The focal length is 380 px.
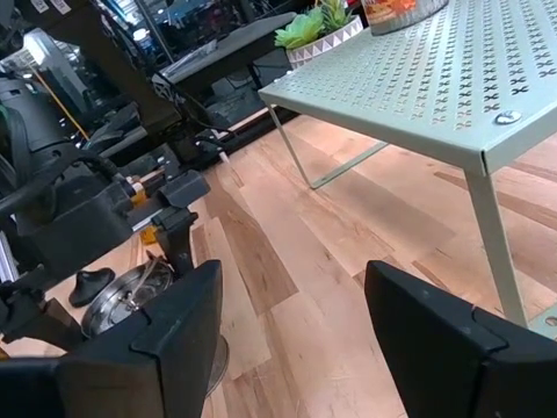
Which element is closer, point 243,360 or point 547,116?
point 547,116

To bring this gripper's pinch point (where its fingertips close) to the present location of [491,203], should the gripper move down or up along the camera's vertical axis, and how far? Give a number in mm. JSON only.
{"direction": "up", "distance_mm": 21}

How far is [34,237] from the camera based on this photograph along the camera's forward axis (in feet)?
0.748

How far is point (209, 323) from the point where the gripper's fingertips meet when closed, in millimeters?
30

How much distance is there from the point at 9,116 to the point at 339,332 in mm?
264

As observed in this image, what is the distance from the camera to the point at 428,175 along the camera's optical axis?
0.406 meters

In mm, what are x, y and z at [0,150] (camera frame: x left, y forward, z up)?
(166, 217, 35)

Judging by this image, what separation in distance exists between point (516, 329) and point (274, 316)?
278 mm

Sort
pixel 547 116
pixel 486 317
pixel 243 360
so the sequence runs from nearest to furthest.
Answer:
pixel 486 317 < pixel 547 116 < pixel 243 360

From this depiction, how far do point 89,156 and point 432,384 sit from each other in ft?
0.841

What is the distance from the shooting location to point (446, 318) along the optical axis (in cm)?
7.3

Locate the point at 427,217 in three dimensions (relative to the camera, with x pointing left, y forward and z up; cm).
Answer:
(-13.4, 35.3, -0.8)

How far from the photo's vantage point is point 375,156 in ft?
1.608

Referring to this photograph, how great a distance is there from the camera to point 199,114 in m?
0.756

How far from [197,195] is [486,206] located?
7.55 inches

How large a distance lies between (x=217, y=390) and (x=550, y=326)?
226mm

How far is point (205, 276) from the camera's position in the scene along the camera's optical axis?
93 mm

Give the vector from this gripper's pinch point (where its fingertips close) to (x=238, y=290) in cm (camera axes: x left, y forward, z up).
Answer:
(4.5, 27.4, -6.4)

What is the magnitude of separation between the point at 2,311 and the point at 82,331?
55mm

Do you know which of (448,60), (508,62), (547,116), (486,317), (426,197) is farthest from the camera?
(426,197)

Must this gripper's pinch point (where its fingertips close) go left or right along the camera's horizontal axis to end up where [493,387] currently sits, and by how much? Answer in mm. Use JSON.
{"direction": "right", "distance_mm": 29}

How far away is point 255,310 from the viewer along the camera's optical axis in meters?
0.348

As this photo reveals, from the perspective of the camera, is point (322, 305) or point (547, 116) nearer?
point (547, 116)

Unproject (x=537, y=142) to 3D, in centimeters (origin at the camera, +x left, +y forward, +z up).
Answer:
(-10.6, 16.2, 2.7)

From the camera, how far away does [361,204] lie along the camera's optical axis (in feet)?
1.364

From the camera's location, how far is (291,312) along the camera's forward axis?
12.87 inches

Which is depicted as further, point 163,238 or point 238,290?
point 238,290
